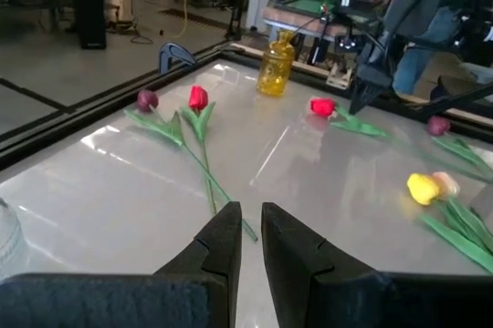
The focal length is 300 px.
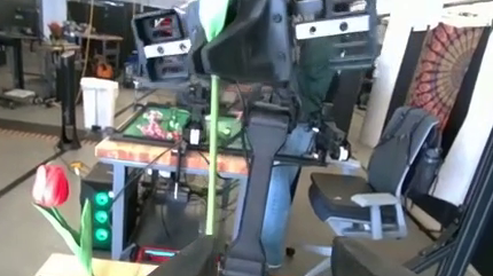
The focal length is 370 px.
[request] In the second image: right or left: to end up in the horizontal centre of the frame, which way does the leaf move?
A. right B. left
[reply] A.
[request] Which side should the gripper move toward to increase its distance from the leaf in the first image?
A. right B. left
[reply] A.
